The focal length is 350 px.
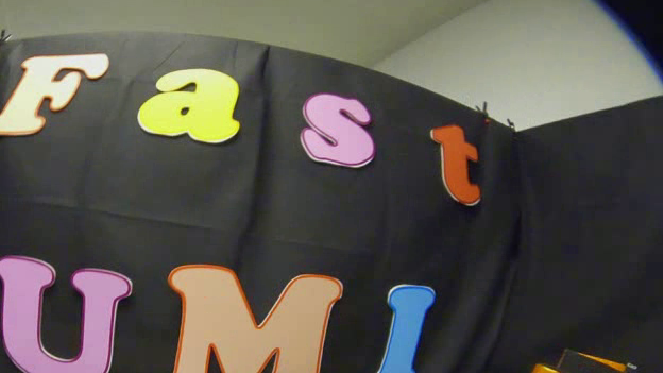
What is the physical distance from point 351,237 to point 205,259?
1.026 ft

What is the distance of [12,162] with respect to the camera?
0.505 metres

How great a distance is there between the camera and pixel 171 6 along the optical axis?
1.626m

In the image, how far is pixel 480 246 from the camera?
3.046 ft

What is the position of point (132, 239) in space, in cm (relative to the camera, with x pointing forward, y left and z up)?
(56.6, 38.2, -10.9)

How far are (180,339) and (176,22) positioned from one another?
202.1cm

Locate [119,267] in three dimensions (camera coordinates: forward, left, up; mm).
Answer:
(533, 397, -166)

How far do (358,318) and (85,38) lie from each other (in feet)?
3.651

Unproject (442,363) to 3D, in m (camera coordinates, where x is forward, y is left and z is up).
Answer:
(0.744, -0.331, -0.473)

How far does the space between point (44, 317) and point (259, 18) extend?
2013 mm

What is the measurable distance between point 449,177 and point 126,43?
0.980m

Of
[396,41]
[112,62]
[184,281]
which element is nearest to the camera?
[184,281]

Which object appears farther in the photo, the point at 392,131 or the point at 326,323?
the point at 392,131

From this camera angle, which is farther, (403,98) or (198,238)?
(403,98)

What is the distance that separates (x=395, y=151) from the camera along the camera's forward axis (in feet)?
2.924

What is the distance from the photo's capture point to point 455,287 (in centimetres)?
85.4

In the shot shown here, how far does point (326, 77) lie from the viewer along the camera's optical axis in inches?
36.27

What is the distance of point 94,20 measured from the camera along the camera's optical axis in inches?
59.93

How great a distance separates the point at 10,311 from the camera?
1.275 feet

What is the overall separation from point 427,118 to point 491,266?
504 mm

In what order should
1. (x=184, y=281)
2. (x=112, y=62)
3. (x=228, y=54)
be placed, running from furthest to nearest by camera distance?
1. (x=228, y=54)
2. (x=112, y=62)
3. (x=184, y=281)

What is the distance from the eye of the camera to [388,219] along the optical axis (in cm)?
79.8

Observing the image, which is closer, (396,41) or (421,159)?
(421,159)
